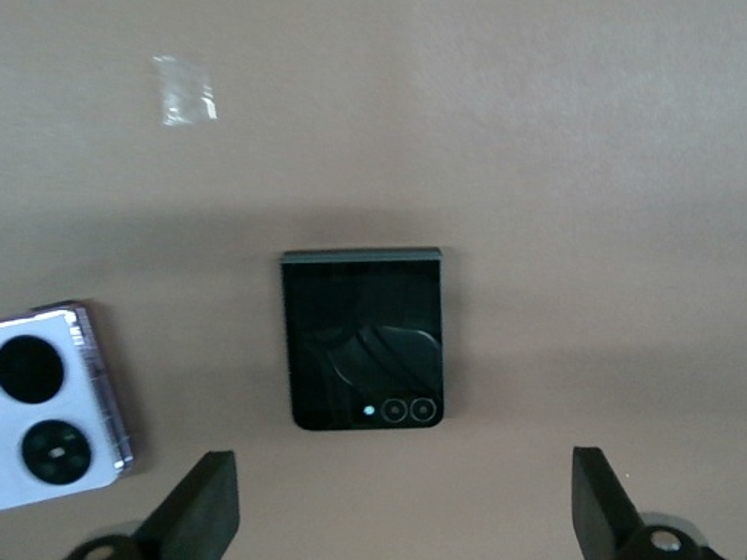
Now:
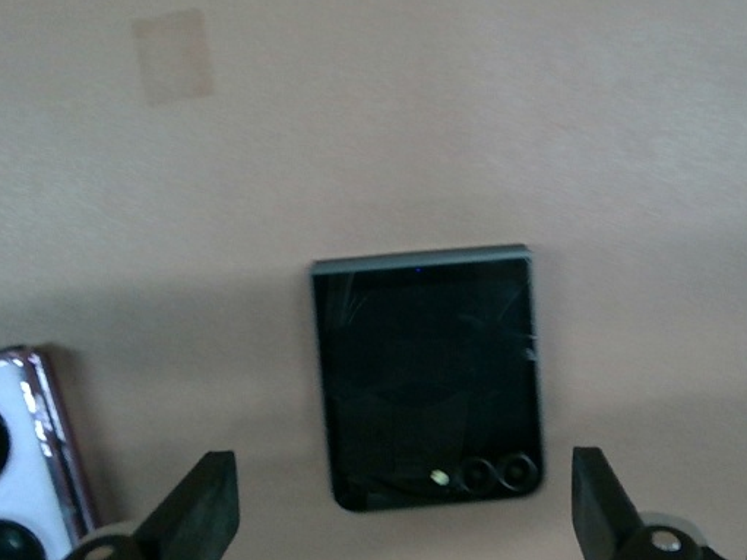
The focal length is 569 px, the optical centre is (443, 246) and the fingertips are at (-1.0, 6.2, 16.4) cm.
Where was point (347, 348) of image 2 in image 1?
[307, 317]
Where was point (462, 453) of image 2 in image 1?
[386, 395]
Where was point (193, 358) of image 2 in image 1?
[194, 315]
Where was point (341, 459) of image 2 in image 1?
[299, 394]
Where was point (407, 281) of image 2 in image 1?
[351, 271]
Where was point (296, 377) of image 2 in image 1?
[268, 334]
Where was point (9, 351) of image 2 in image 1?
[62, 305]
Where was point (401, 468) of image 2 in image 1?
[342, 402]
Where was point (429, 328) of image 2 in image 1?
[366, 306]
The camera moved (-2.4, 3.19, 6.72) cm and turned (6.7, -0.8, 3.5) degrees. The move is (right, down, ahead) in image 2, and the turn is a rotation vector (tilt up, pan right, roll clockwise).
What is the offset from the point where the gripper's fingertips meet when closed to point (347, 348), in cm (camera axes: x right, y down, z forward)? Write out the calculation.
In image 1: (307, 317)
Lens distortion: small
Without the rotation = (307, 317) rotated by (-6.7, 0.8, -3.5) degrees = (319, 394)
Parallax in y = 394 - 348 = 46 px
Pixels from centre = 394 - 246 = 148 px
Depth = (focal length · move down - pixels from centre · move ahead) / parallax = (569 · 3.19 - 148 · 6.72) / 46 = (1815.11 - 994.56) / 46 = 820.55 / 46 = 17.8 cm
Right of the camera = (x - centre x) · depth / focal length = (347 - 443) · 17.8 / 569 = -3.0 cm
Down from the camera = (y - centre y) · depth / focal length = (348 - 246) · 17.8 / 569 = 3.2 cm
Offset = (right, down, depth) - fingertips = (-3.0, 3.2, 17.8) - (-1.0, 6.2, 16.4) = (-2.0, -3.0, 1.4) cm
Between the fingers? no
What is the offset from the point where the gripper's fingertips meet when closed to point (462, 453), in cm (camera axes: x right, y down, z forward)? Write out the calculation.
In image 1: (386, 395)
Lens distortion: small
Without the rotation = (386, 395) rotated by (-6.7, 0.8, -3.5) degrees = (404, 472)
Parallax in x = 404 - 462 = -58 px
Pixels from centre = 404 - 443 = -39 px
Depth = (focal length · move right - pixels from centre · move ahead) / parallax = (569 · (-2.4) - (-39) · 6.72) / (-58) = (-1365.6 - (-262.08)) / (-58) = -1103.52 / (-58) = 19.0 cm
Right of the camera = (x - centre x) · depth / focal length = (462 - 443) · 19.0 / 569 = 0.6 cm
Down from the camera = (y - centre y) · depth / focal length = (453 - 246) · 19.0 / 569 = 6.9 cm
Offset = (right, down, depth) - fingertips = (0.6, 6.9, 19.0) - (-1.0, 6.2, 16.4) = (1.6, 0.7, 2.6) cm
Between the fingers? no
